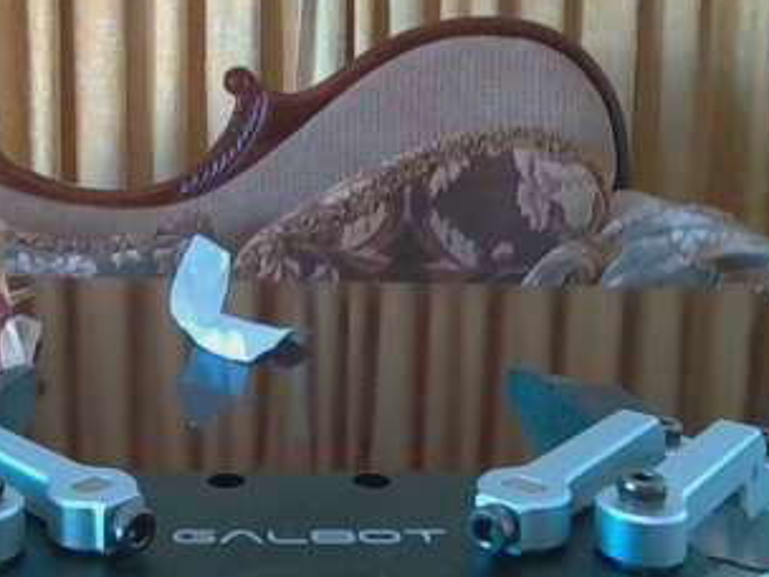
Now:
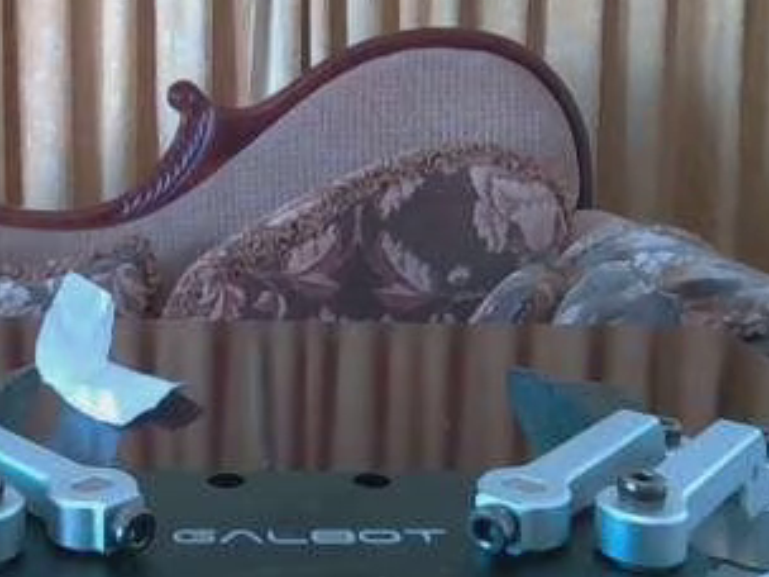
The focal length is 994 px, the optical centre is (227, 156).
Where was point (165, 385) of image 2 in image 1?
[279, 331]
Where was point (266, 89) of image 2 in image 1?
[313, 75]
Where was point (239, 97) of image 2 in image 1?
[285, 82]
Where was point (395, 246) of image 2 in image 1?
[443, 224]
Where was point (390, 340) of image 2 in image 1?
[463, 297]
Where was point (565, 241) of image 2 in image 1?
[603, 220]
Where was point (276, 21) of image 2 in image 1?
[322, 9]
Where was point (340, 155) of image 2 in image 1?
[388, 138]
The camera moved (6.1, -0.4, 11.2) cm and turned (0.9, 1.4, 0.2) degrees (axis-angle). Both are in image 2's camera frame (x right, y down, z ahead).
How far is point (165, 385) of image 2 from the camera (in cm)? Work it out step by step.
Match in image 1: (279, 331)
Lens distortion: small
With the camera's turn undone = (279, 331) rotated by (-0.9, -1.4, -0.2) degrees = (255, 347)
Parallax in x = 255 - 165 = 90 px
Pixels from centre = 255 - 227 = 28 px
Depth = (focal length * move right - pixels from centre * move ahead) / parallax = (994 * 6.1 - 28 * 11.2) / 90 = (6063.4 - 313.6) / 90 = 5749.8 / 90 = 63.9 cm
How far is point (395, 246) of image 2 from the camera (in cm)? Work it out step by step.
Match in image 1: (443, 224)
Lens distortion: small
With the camera's turn undone = (443, 224) rotated by (-0.9, -1.4, -0.2) degrees = (418, 239)
Parallax in x = 418 - 395 = 23 px
Pixels from centre = 418 - 227 = 191 px
Depth = (focal length * move right - pixels from centre * move ahead) / parallax = (994 * 6.1 - 191 * 11.2) / 23 = (6063.4 - 2139.2) / 23 = 3924.2 / 23 = 170.6 cm
